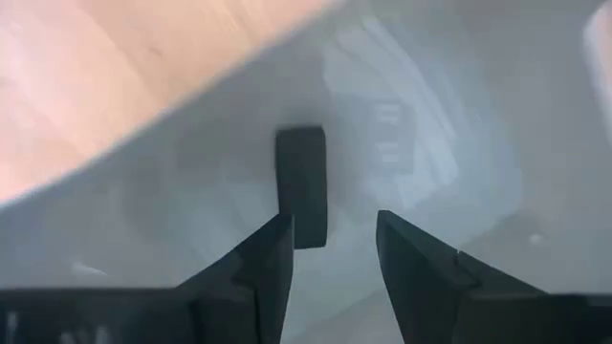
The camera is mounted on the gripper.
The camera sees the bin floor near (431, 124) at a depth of one hundred forty-five millimetres.
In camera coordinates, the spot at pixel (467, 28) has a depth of one hundred thirty-three millimetres.
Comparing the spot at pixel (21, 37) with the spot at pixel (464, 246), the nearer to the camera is the spot at pixel (21, 37).
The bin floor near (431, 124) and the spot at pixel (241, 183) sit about ninety-four millimetres from each other.
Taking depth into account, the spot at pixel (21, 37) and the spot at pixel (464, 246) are two hundred twenty-nine millimetres apart.
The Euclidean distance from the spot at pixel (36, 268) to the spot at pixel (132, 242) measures fifty-four millimetres.
